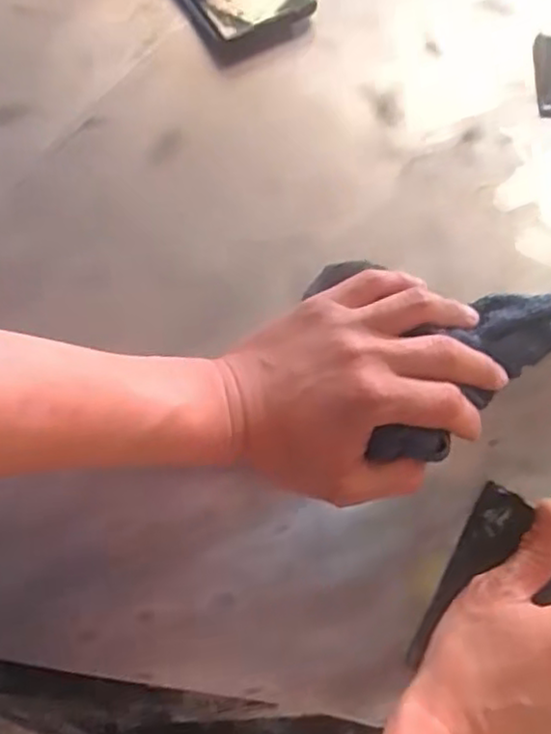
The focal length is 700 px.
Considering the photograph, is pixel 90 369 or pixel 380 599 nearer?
pixel 90 369

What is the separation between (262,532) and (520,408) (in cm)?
17.1

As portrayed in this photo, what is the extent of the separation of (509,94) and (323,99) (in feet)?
0.430

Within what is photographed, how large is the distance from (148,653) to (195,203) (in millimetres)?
268

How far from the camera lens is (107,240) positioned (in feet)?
1.407

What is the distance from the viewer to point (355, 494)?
1.221 ft

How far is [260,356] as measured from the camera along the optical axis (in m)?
0.384

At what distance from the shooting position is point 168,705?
2.206 feet

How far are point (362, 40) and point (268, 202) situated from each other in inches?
5.67

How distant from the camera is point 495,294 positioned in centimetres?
41.4

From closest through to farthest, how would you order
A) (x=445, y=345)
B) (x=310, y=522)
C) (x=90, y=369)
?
(x=90, y=369) < (x=445, y=345) < (x=310, y=522)

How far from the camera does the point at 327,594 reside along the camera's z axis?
0.410m

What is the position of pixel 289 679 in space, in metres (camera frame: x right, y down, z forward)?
(0.008, 0.179, 0.411)

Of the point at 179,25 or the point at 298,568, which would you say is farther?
the point at 179,25

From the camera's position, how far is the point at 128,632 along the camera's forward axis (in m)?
0.412

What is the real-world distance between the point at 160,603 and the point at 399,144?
322 millimetres

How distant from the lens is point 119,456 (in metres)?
0.328

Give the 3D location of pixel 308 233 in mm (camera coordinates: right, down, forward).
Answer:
(21, -84, 436)

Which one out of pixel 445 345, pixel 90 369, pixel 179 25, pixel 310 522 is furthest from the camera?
pixel 179 25

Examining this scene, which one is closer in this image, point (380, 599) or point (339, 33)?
point (380, 599)

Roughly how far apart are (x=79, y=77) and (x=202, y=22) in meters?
0.093

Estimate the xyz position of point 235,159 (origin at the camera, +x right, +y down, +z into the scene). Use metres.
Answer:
(-0.025, -0.133, 0.445)

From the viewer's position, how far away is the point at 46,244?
427 mm
